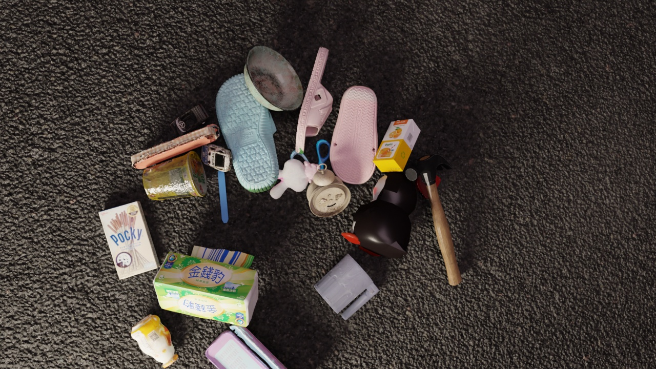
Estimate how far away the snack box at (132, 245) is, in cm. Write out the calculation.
Edges: (118, 206), (140, 273)
Real span ~ 15.0 cm
Span in pixels = sqrt((140 - 118)**2 + (273 - 206)**2) = 71 px
Focal length ~ 470 px
Depth = focal length * real span / span in pixels = 470 * 15.0 / 71 = 99.3 cm
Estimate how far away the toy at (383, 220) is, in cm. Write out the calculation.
Edges: (411, 181), (368, 253)
Real span ~ 18.2 cm
Span in pixels = sqrt((411 - 368)**2 + (253 - 181)**2) = 84 px
Depth = focal length * real span / span in pixels = 470 * 18.2 / 84 = 101.8 cm
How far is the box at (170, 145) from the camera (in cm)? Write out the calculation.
Edges: (131, 164), (219, 130)
Real span ~ 19.6 cm
Span in pixels = sqrt((219 - 131)**2 + (164 - 130)**2) = 94 px
Depth = focal length * real span / span in pixels = 470 * 19.6 / 94 = 98.0 cm
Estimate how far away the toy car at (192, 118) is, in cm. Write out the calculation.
Edges: (174, 131), (206, 110)
Real span ~ 8.0 cm
Span in pixels = sqrt((206 - 174)**2 + (131 - 110)**2) = 38 px
Depth = focal length * real span / span in pixels = 470 * 8.0 / 38 = 98.9 cm
